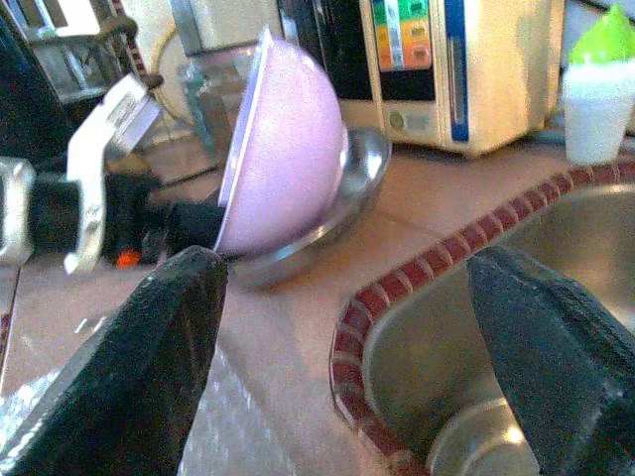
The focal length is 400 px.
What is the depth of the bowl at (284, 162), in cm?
22.7
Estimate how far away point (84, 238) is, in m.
0.217
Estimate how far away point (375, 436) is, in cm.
16.1
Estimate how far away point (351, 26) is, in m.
0.415
